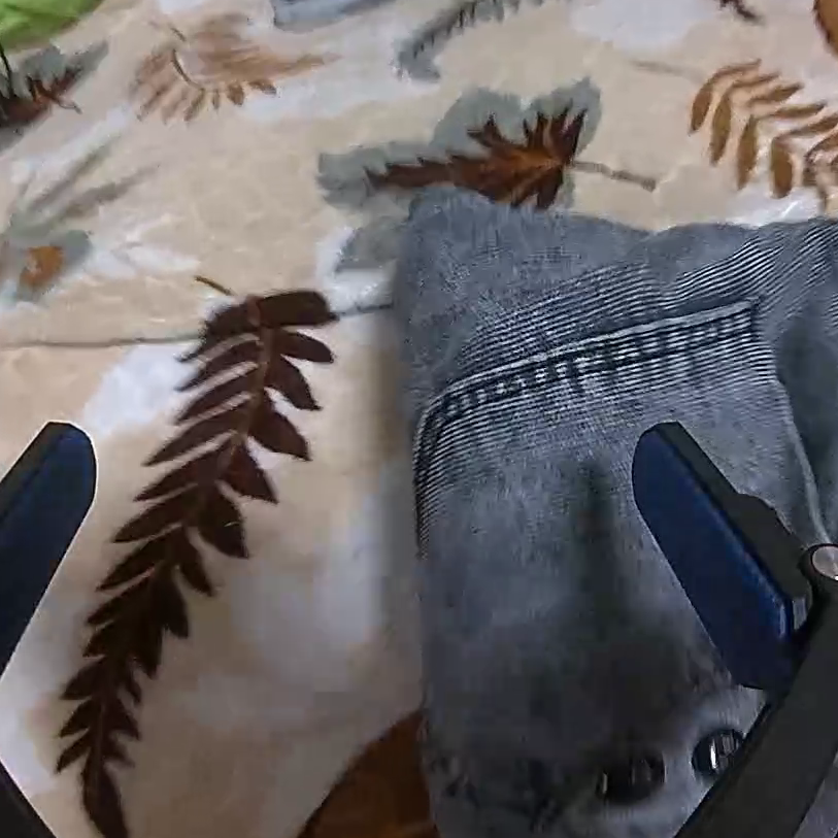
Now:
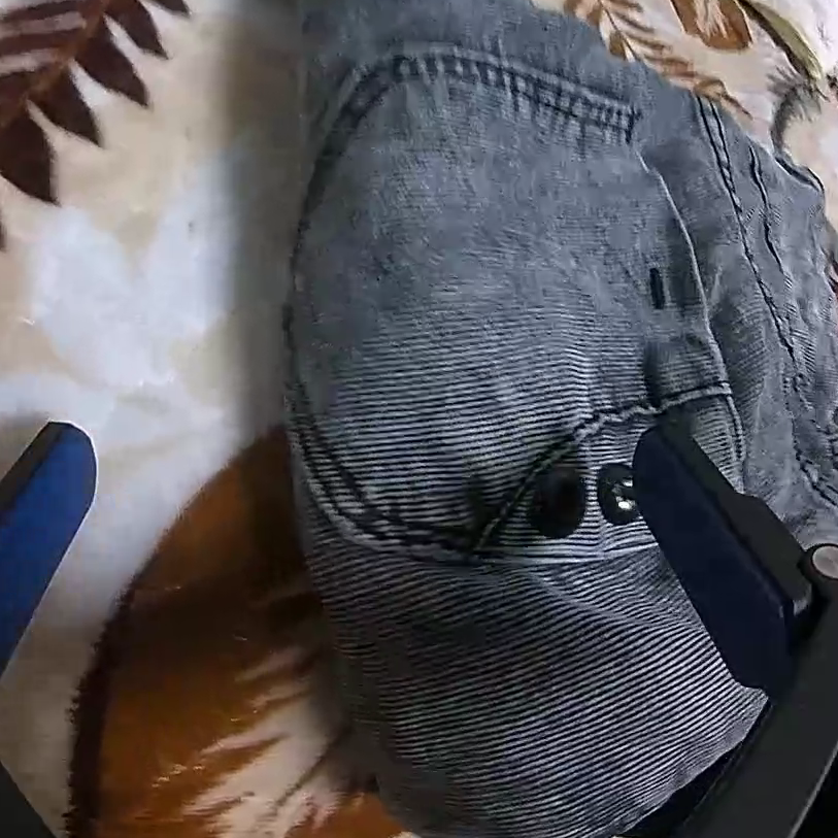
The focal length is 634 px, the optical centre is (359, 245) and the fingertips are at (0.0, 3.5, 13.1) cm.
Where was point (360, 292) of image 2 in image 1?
[440, 621]
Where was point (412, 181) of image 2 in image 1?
[465, 519]
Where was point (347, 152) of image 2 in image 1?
[425, 497]
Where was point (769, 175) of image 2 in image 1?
out of view
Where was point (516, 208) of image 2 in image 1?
[588, 502]
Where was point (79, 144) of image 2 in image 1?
[260, 505]
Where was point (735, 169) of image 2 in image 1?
out of view
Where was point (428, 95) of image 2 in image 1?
[470, 430]
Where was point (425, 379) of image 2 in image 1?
[495, 685]
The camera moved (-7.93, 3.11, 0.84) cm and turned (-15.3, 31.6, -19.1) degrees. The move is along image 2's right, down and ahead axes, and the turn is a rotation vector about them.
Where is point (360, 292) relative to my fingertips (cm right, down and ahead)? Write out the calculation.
In image 1: (440, 621)
Lens distortion: large, but it has little effect on this depth
With the camera's turn undone = (440, 621) rotated by (15.3, -31.6, 19.1) degrees = (-19, 398)
Parallax in x = -19 − 360 = -379 px
Pixels from centre = -19 − 359 = -378 px
Depth = (focal length × move right − pixels from centre × move ahead) / parallax = (634 × (-7.93) − (-378) × 0.84) / (-379) = (-5027.62 − (-317.52)) / (-379) = -4710.1 / (-379) = 12.4 cm
Right of the camera = (x − centre x) × depth / focal length = (360 − 359) × 12.4 / 634 = 0.0 cm
Down from the camera = (y − centre y) × depth / focal length = (292 − 245) × 12.4 / 634 = 0.9 cm
Offset = (right, down, depth) − fingertips = (0.0, 0.9, 12.4) − (0.0, 3.5, 13.1) = (0.0, -2.6, -0.7) cm
Would the fingertips close on that exact spot? no
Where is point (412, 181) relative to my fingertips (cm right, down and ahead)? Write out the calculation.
In image 1: (465, 519)
Lens distortion: large, but it has little effect on this depth
With the camera's turn undone = (465, 519) rotated by (15.3, -31.6, 19.1) degrees = (39, 309)
Parallax in x = 39 − 412 = -373 px
Pixels from centre = 39 − 359 = -320 px
Depth = (focal length × move right − pixels from centre × move ahead) / parallax = (634 × (-7.93) − (-320) × 0.84) / (-373) = (-5027.62 − (-268.8)) / (-373) = -4758.82 / (-373) = 12.8 cm
Right of the camera = (x − centre x) × depth / focal length = (412 − 359) × 12.8 / 634 = 1.1 cm
Down from the camera = (y − centre y) × depth / focal length = (181 − 245) × 12.8 / 634 = -1.3 cm
Offset = (right, down, depth) − fingertips = (1.1, -1.3, 12.8) − (0.0, 3.5, 13.1) = (1.1, -4.8, -0.3) cm
Would the fingertips close on that exact spot? no
